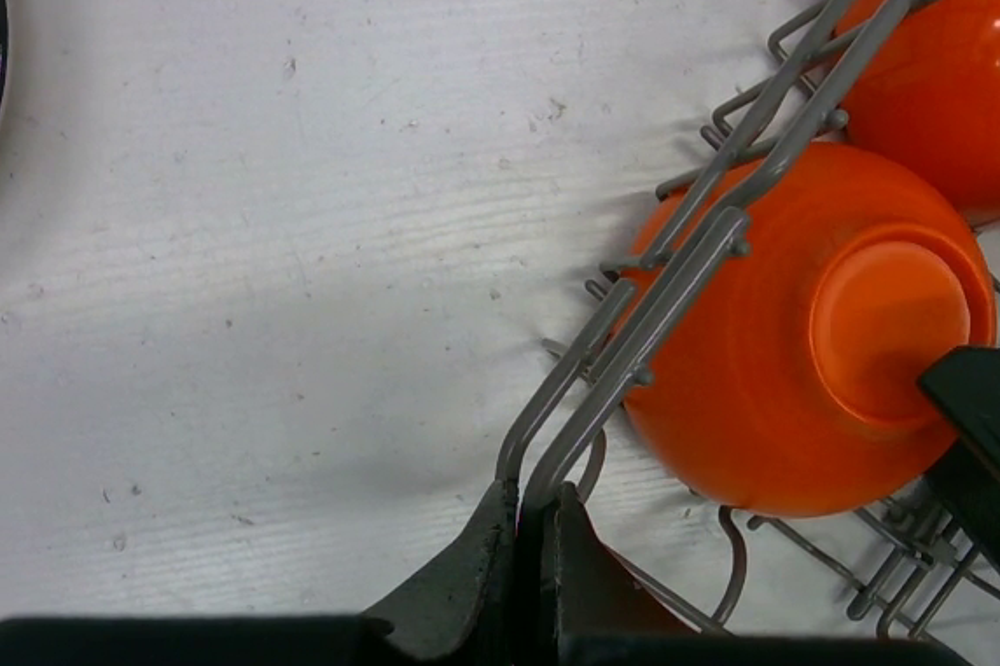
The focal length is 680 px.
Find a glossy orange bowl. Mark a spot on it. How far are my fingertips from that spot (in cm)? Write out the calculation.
Where the fingertips would meet: at (531, 529), depth: about 14.8 cm
Glossy orange bowl: at (785, 406), depth: about 16.3 cm
Forward = object depth - fingertip depth = 16.3 - 14.8 = 1.5 cm
Right of the fingertips: about 6.0 cm
Down from the fingertips: about -2.7 cm
Distance = sqrt(forward^2 + right^2 + down^2) = sqrt(1.5^2 + 6.0^2 + (-2.7)^2) = 6.7 cm
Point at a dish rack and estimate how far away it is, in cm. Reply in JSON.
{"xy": [932, 560], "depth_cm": 25.2}
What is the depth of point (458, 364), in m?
0.206
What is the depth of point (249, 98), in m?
0.182
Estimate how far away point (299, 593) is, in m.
0.207
